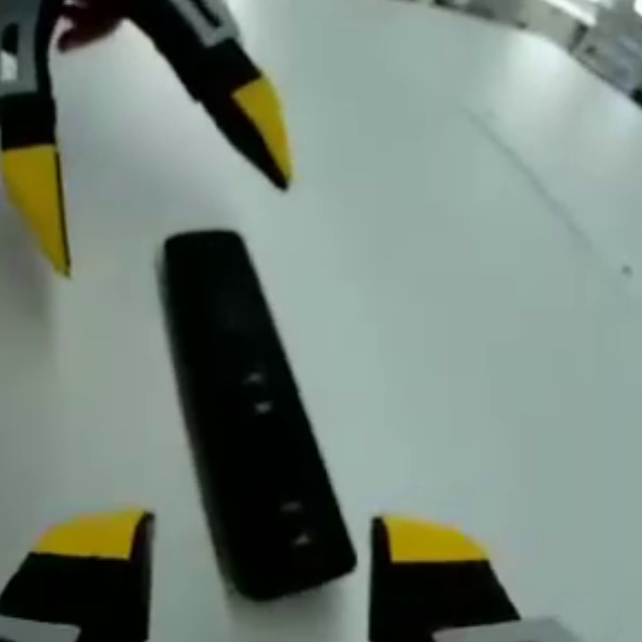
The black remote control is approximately 1.6in in width.
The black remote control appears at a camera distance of 5.3in.
